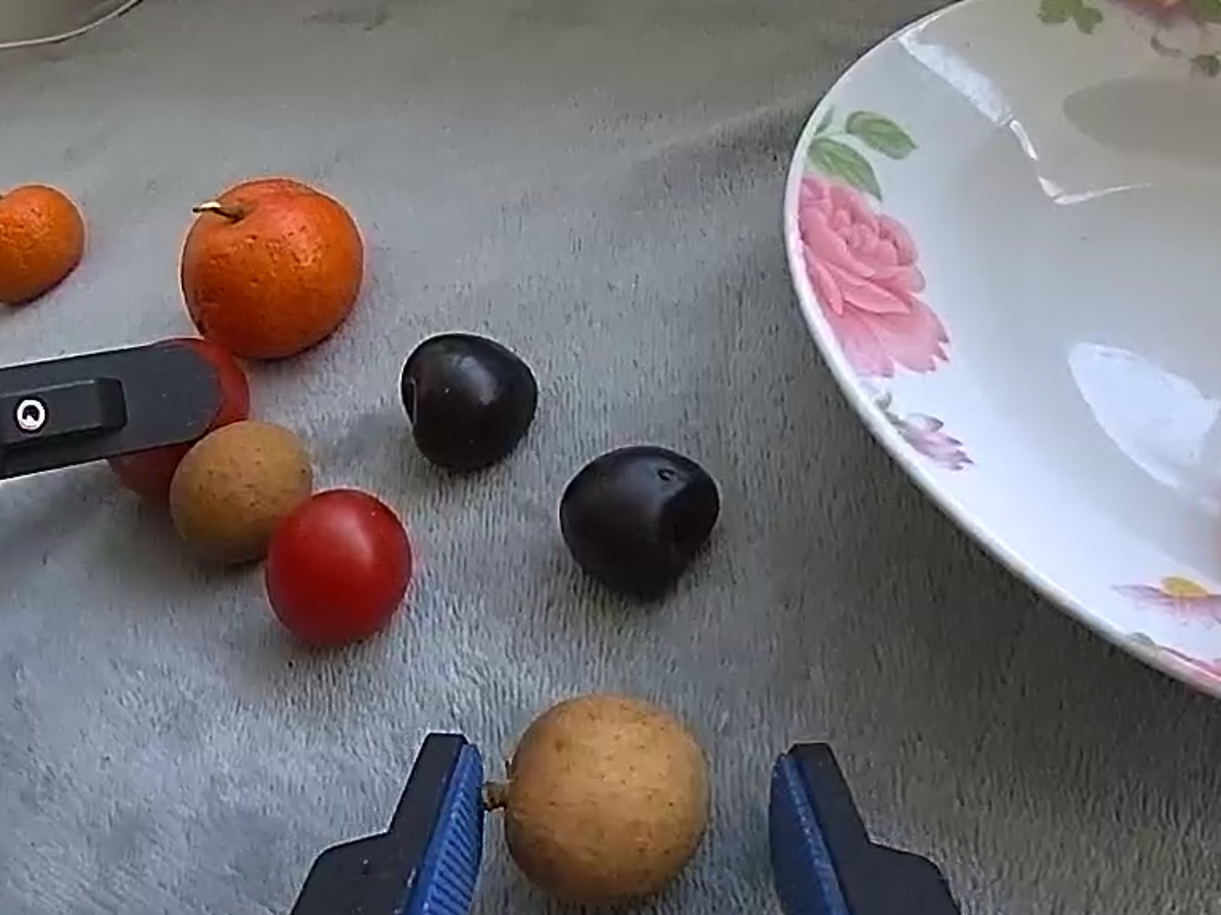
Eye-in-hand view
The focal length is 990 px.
1. After rotating the image 360 degrees, does the small round brown fruit located at (x=604, y=796) appear to the left of the cherry tomato located at (x=338, y=566)?
no
2. If the cherry tomato located at (x=338, y=566) were nudged slightly leftward in the image, would it get farther sideways from the small round brown fruit located at (x=604, y=796)?
yes
3. Would the test x < width / 2 evaluate to true for the floral plate located at (x=1073, y=214)?
no
4. If the camera pans right, does the floral plate located at (x=1073, y=214) leave the frame later or earlier than whatever is at the centre right now?
later
